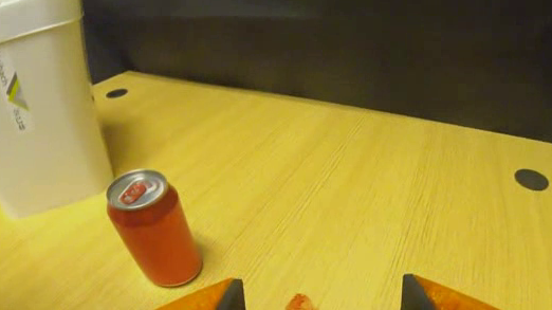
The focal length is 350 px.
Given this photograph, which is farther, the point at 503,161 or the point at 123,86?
the point at 123,86

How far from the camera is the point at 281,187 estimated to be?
0.414 meters

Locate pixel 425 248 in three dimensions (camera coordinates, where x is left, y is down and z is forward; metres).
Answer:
(-0.147, 0.109, 0.307)

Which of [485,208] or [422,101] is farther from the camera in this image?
[422,101]

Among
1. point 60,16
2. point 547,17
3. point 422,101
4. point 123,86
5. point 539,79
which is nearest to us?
point 60,16

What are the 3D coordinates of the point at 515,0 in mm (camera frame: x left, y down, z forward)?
(-329, -245, 341)

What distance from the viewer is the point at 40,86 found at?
0.989ft

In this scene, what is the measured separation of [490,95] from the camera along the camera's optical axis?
0.461 meters

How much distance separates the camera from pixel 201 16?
1.990 ft

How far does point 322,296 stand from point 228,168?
0.241 meters

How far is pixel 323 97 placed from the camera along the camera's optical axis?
622 mm

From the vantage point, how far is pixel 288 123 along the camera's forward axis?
0.560 metres

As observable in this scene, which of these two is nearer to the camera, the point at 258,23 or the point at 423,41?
the point at 423,41

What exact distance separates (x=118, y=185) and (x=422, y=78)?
1.546ft

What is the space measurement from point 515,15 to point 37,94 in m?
0.625

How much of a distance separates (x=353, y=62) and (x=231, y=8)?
0.830 ft

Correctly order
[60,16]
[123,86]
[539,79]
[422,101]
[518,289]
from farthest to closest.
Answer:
[123,86], [422,101], [539,79], [60,16], [518,289]

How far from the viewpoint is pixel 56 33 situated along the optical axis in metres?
0.283

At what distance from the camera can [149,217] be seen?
0.772 ft

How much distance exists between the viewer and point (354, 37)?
0.505 metres

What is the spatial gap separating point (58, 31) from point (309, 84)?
44.3 centimetres

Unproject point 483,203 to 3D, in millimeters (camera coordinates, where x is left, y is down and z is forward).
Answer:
(-249, 71, 353)

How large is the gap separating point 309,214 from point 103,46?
0.758 m
